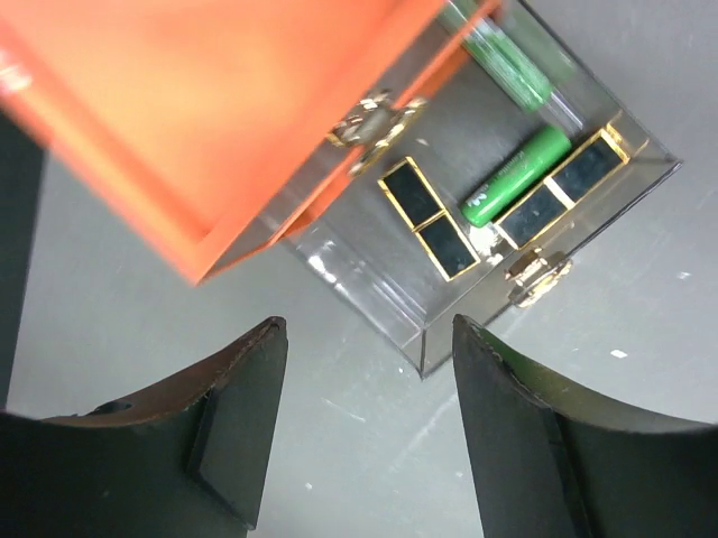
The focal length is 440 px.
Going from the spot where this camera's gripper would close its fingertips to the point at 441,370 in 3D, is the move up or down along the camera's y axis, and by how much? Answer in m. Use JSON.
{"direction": "down", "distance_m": 0.052}

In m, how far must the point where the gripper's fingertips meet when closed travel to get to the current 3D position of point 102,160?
0.108

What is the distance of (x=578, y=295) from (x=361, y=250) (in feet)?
0.467

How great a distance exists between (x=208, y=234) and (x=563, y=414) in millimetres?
124

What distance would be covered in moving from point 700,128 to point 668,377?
0.506 ft

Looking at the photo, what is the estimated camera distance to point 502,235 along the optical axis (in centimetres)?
27.7

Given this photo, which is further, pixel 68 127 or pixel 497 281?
pixel 497 281

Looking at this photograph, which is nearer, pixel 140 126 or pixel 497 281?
pixel 140 126

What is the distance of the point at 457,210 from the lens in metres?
0.277

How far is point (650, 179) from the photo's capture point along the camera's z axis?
198 millimetres

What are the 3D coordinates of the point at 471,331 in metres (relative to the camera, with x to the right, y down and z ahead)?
(0.030, 0.017, 0.123)

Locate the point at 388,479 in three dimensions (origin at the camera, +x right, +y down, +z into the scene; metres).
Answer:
(0.018, 0.162, 0.337)

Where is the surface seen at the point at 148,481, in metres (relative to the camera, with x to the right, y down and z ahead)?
(-0.031, 0.030, 0.061)

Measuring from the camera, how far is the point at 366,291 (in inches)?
11.88

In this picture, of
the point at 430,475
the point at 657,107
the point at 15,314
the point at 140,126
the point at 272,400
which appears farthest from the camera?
the point at 15,314

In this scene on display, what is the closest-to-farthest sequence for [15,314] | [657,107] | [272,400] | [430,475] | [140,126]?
[272,400] → [140,126] → [657,107] → [430,475] → [15,314]

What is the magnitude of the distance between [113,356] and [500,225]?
315mm

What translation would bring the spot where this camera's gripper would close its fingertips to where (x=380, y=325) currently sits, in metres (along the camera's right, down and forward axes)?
(0.010, 0.020, 0.157)

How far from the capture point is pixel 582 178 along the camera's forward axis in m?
0.235

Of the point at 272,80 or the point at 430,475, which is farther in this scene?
the point at 430,475

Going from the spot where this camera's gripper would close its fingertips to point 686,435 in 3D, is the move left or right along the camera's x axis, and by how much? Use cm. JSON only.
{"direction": "right", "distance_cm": 2.9}

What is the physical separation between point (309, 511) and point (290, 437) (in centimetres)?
7.0

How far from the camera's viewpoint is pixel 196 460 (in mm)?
77

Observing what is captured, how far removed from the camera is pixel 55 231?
0.333m

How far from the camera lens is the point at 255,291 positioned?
31.7cm

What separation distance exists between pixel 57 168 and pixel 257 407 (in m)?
0.306

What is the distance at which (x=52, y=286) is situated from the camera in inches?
13.62
